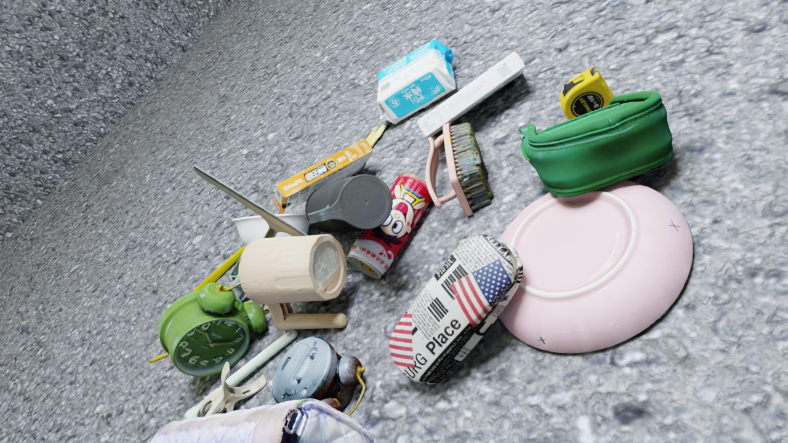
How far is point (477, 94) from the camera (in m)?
0.77
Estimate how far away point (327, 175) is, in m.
0.82
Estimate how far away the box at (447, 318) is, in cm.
53.1
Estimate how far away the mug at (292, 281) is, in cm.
69.3
